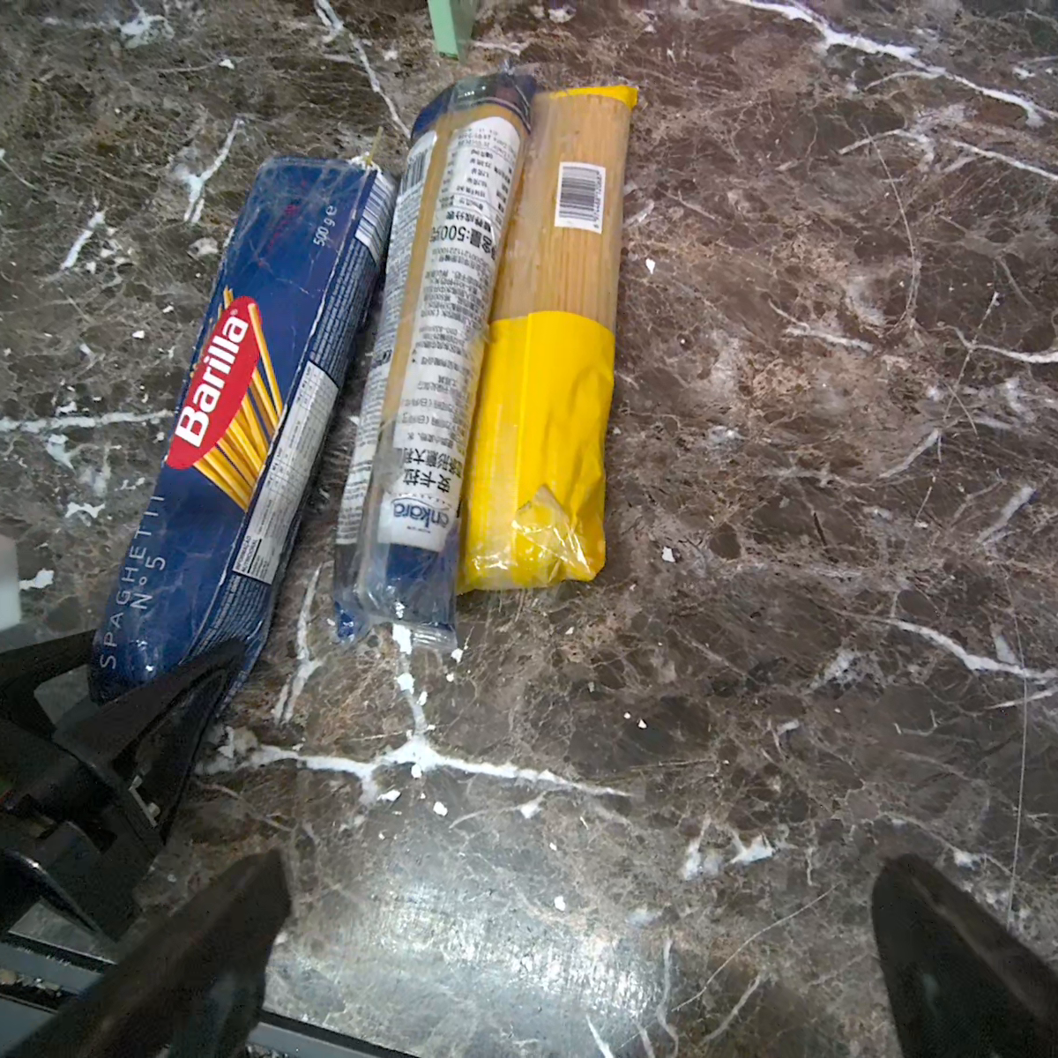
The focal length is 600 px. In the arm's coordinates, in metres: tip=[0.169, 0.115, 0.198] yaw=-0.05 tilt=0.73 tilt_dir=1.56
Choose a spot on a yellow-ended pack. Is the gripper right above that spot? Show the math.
Yellow-ended pack: pixel (533, 538)
Spot straight below the gripper: (582, 772)
Gap right in the image: about -0.021 m
Gap up in the image: about 0.096 m
Image right, in the arm's axes = (cos(yaw), sin(yaw)) = (cos(-0.05), sin(-0.05)) = (0.999, -0.050)
Image up, in the arm's axes = (-sin(yaw), cos(yaw)) = (0.050, 0.999)
Move = gap right * image right + gap up * image up = -0.021 * (0.999, -0.050) + 0.096 * (0.050, 0.999) = (-0.016, 0.097) m
Goal = tip + move = (0.169, 0.115) + (-0.016, 0.097) = (0.153, 0.212) m
Distance to move = sqrt((-0.016)^2 + 0.097^2) = 0.098 m
Lined up (within 0.02 m)? 0.098 >= 0.02, so no
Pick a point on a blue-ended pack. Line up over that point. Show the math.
Blue-ended pack: pixel (304, 255)
Spot straight below the gripper: (582, 772)
Gap right in the image: about -0.136 m
Gap up in the image: about 0.230 m
Image right, in the arm's axes = (cos(yaw), sin(yaw)) = (cos(-0.05), sin(-0.05)) = (0.999, -0.050)
Image up, in the arm's axes = (-sin(yaw), cos(yaw)) = (0.050, 0.999)
Move = gap right * image right + gap up * image up = -0.136 * (0.999, -0.050) + 0.230 * (0.050, 0.999) = (-0.124, 0.237) m
Goal = tip + move = (0.169, 0.115) + (-0.124, 0.237) = (0.045, 0.352) m
Distance to move = sqrt((-0.124)^2 + 0.237^2) = 0.267 m
Lined up before the move (within 0.02 m)? 0.267 >= 0.02, so no
